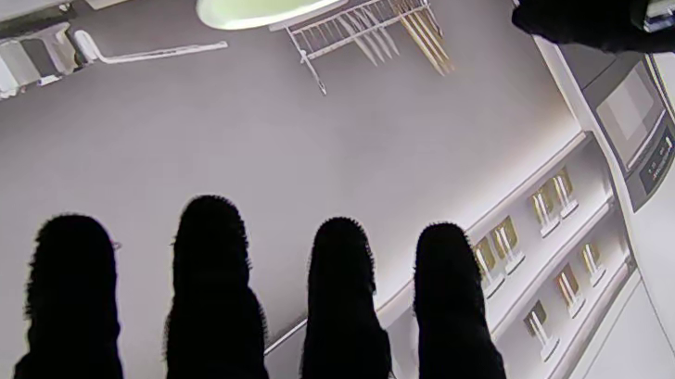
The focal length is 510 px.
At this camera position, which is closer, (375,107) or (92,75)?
(92,75)

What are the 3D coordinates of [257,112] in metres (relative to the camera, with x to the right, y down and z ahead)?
(-0.078, -0.075, 0.489)

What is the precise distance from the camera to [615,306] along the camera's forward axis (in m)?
0.796

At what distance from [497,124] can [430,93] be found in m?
0.122

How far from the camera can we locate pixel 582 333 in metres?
0.747

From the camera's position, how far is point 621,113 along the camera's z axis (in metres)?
0.865

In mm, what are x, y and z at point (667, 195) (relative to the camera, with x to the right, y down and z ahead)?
(573, 10, 916)

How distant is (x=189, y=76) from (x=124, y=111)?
0.224 ft

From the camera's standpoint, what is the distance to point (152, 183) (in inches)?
17.00

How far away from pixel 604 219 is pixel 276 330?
58.4cm

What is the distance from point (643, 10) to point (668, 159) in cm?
82.9

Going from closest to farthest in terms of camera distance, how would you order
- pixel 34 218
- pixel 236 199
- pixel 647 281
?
pixel 34 218
pixel 236 199
pixel 647 281

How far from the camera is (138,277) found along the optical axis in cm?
41.7

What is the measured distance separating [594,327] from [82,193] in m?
0.712

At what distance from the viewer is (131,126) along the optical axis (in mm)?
429

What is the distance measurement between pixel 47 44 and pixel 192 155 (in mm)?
149

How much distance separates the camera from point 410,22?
616 mm

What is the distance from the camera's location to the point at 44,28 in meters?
0.404

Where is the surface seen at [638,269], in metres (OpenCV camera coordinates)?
(0.483, 0.129, 0.845)

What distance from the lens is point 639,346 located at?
32.16 inches

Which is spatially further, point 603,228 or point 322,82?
point 603,228

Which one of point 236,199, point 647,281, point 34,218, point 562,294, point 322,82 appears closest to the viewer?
point 34,218

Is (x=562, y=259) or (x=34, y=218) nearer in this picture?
(x=34, y=218)
